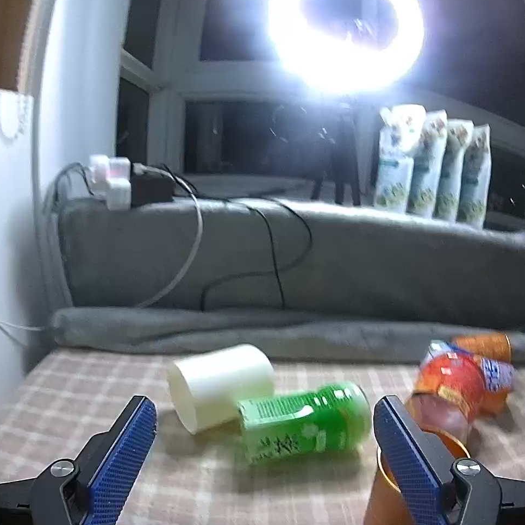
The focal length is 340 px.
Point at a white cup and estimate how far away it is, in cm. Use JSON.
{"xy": [206, 384], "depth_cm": 28.9}
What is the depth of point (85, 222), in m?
0.414
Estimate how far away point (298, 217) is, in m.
0.418
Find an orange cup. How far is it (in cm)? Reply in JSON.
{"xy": [387, 524], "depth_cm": 18.6}
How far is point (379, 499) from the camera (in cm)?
19.0
